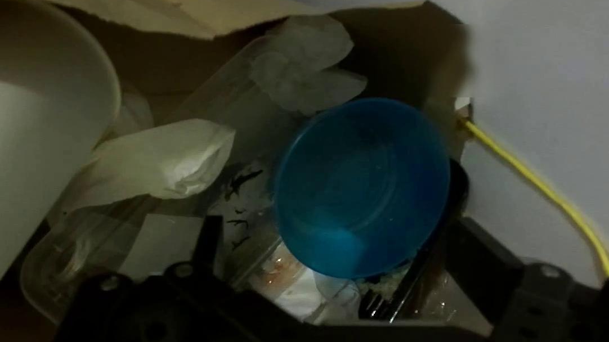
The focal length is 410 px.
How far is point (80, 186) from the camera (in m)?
0.218
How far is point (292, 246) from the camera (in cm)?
27.1
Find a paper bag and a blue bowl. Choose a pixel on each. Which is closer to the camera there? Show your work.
Paper bag: pixel (218, 14), depth: about 17.6 cm
Blue bowl: pixel (362, 189), depth: about 31.3 cm
Comparison: 17.6 < 31.3
Closer: paper bag
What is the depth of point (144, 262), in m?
0.279
